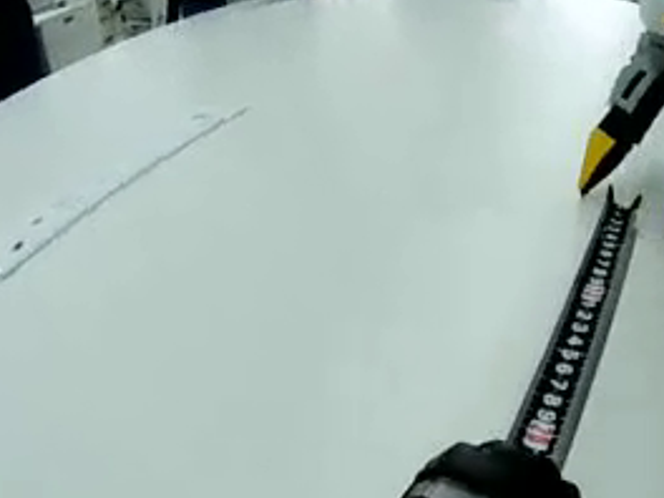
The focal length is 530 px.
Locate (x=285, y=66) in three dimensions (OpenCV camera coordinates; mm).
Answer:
(-67, -239, 668)

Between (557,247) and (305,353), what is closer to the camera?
(305,353)

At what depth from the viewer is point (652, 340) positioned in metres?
0.237

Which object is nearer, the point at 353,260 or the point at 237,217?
the point at 353,260

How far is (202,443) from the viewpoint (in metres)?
0.212

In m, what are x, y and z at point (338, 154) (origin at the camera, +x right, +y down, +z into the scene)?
(0.003, -0.076, 0.427)

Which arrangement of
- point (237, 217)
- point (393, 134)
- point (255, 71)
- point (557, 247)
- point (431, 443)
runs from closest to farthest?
point (431, 443) < point (557, 247) < point (237, 217) < point (393, 134) < point (255, 71)

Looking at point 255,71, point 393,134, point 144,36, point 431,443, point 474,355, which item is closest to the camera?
point 431,443

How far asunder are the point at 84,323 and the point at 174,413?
0.100 m

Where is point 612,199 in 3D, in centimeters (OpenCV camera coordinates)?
(18.9, -4.1, 33.1)

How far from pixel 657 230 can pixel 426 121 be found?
230 mm

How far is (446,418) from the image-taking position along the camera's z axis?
0.693 feet

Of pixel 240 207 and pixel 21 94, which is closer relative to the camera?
pixel 240 207

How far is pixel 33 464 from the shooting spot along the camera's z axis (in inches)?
8.22

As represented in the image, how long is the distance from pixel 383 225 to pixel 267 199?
89mm

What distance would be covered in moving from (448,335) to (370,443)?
2.85 inches

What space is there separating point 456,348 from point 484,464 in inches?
5.53

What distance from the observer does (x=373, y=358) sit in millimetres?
243

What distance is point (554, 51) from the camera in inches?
28.91

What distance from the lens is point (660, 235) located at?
0.316 meters

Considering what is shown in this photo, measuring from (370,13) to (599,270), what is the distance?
0.853m

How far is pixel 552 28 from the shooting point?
89.9 cm

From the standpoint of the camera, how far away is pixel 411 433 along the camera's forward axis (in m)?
0.207
